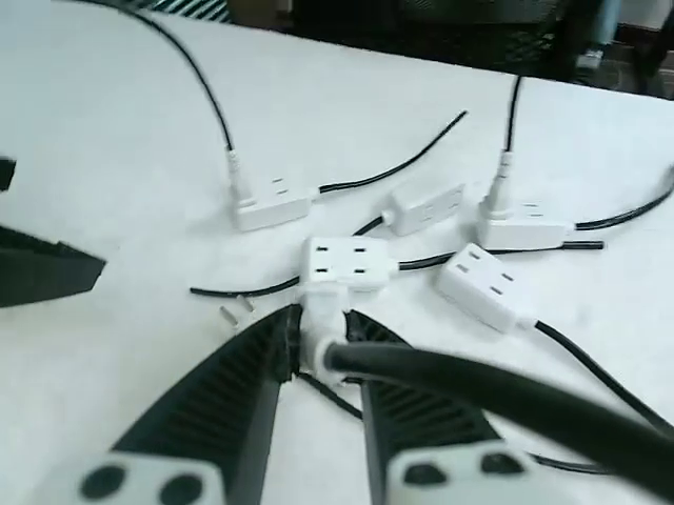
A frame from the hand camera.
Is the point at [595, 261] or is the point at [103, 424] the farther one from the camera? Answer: The point at [595, 261].
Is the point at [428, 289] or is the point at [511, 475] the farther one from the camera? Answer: The point at [428, 289].
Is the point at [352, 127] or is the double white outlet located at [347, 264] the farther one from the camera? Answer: The point at [352, 127].
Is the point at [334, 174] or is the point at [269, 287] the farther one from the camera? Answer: The point at [334, 174].
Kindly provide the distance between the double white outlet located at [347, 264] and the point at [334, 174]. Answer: About 10.3 cm.
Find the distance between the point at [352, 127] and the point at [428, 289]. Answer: About 15.9 cm.
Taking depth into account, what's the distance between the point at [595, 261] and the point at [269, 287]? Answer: About 19.4 cm.
